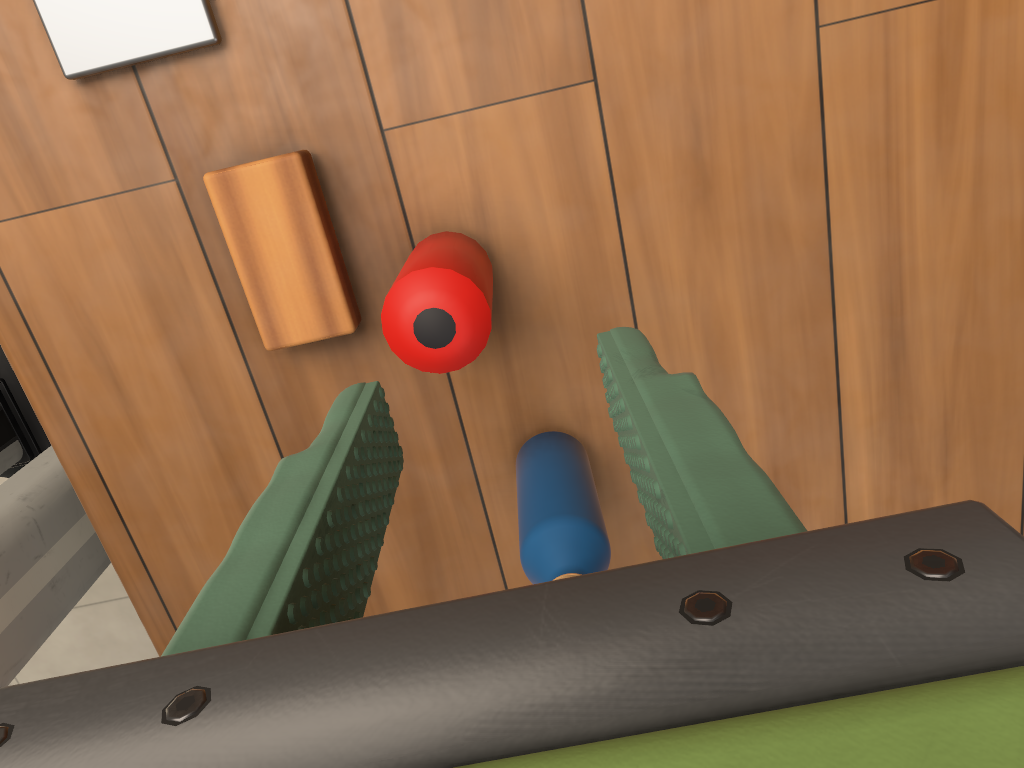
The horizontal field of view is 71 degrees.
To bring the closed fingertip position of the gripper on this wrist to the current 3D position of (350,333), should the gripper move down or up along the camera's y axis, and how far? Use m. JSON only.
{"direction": "up", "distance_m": 0.038}

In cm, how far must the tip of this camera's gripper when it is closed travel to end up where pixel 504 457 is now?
37.1

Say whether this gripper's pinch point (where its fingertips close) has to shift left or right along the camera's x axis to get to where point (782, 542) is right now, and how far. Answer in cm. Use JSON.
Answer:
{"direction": "right", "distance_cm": 3.1}

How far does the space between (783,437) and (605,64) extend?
0.300 m

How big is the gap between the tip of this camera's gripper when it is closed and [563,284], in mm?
329

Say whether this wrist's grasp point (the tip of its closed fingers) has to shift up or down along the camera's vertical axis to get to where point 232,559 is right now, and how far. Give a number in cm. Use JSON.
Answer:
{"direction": "down", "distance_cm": 2.4}

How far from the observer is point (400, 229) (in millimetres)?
488

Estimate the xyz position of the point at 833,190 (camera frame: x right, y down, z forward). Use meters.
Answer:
(0.216, -0.130, 0.484)

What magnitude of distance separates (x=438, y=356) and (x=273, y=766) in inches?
12.97

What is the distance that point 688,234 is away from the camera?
0.493 metres

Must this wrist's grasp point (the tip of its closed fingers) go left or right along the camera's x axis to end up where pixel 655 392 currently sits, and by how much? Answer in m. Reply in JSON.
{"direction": "right", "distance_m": 0.031}

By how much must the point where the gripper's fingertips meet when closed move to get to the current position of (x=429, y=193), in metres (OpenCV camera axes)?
(-0.051, -0.131, 0.294)

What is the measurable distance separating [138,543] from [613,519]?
1.245 ft

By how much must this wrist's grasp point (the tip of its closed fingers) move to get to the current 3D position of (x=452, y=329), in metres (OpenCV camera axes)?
(-0.027, -0.032, 0.193)

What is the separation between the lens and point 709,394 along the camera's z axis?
537 mm

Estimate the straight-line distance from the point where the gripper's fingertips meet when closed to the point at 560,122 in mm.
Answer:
330

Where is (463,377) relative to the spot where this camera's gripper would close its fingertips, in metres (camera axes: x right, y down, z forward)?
(-0.032, -0.009, 0.343)

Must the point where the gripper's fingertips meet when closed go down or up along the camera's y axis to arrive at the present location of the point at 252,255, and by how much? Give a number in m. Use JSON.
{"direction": "up", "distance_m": 0.086}

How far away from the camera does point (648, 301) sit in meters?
0.510

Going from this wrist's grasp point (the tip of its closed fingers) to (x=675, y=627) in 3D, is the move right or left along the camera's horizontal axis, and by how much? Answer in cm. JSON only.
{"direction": "right", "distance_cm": 1.9}
